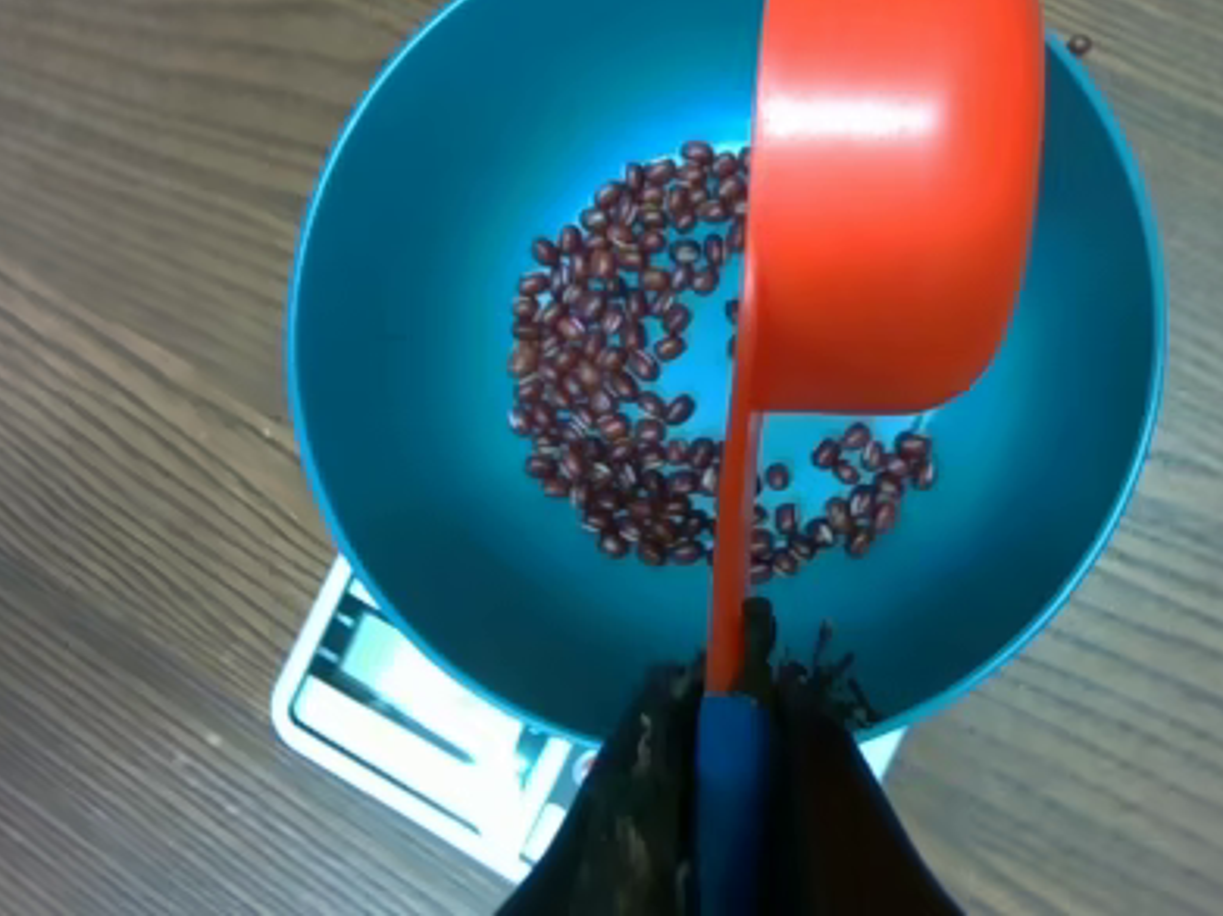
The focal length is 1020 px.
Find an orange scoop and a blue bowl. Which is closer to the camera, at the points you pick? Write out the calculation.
Orange scoop: pixel (899, 67), depth: about 9.4 cm
Blue bowl: pixel (577, 67), depth: about 23.6 cm
Compare the depths: 9.4 < 23.6
Answer: orange scoop
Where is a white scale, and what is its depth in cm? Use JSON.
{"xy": [376, 714], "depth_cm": 26.7}
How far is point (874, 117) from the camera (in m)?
0.09
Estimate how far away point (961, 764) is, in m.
0.27
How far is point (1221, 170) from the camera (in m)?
0.29
